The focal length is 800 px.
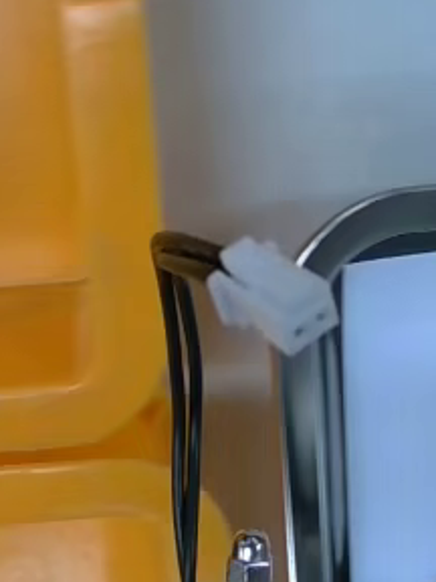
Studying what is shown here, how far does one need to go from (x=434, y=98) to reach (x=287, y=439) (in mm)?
106

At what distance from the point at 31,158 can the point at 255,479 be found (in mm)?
122

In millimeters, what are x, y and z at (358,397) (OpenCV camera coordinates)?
(44, 34, 249)

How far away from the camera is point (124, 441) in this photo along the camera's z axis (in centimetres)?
18.7

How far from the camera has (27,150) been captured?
8.78 inches

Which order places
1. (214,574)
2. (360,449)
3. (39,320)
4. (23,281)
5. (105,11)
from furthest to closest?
1. (360,449)
2. (23,281)
3. (39,320)
4. (214,574)
5. (105,11)

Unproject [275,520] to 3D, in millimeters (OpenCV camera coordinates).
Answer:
(19, 76, 262)

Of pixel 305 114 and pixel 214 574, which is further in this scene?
pixel 305 114

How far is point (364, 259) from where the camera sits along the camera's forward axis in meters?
0.234

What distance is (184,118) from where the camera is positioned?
22.5 centimetres

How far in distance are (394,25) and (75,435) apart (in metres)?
0.141

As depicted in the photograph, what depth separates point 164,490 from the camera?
0.593 ft

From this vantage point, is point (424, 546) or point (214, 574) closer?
point (214, 574)

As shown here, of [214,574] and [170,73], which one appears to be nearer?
[214,574]

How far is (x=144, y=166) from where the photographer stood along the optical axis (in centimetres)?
16.0

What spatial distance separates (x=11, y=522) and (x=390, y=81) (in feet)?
0.507

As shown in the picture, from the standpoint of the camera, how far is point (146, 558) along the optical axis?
0.262 m

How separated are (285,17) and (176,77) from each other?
3.4 centimetres

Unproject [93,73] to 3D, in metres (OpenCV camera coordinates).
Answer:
(-0.024, -0.042, 0.155)

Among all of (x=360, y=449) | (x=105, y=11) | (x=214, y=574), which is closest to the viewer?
(x=105, y=11)

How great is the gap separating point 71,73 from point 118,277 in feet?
0.136

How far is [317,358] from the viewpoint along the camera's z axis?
0.218 m

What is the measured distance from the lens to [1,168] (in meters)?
0.224
